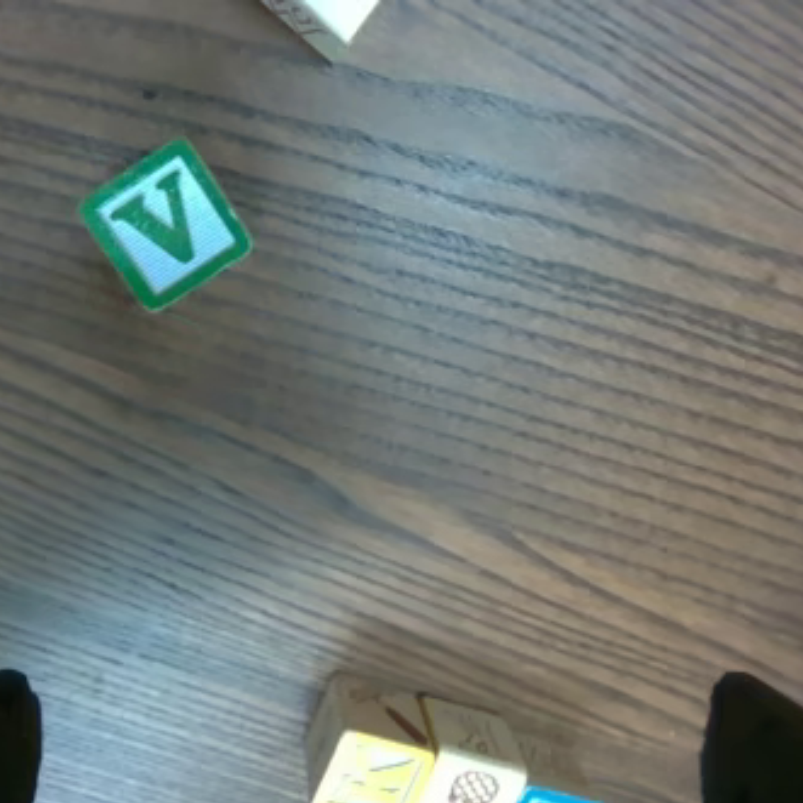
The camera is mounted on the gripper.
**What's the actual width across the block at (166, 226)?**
~30 millimetres

